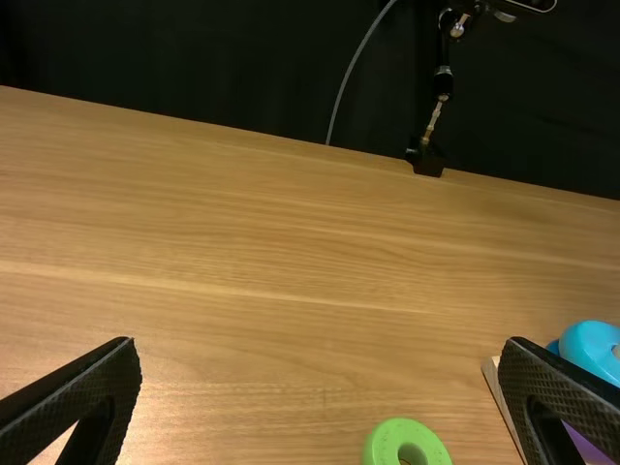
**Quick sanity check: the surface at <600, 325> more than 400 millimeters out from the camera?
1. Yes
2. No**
2

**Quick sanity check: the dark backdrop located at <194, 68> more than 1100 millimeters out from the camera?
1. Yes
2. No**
2

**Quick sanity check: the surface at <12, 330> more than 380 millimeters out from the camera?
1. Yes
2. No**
2

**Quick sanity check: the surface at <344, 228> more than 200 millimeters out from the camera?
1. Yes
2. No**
1

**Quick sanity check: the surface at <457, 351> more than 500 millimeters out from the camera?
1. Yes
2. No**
2

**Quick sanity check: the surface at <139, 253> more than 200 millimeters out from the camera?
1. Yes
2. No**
1

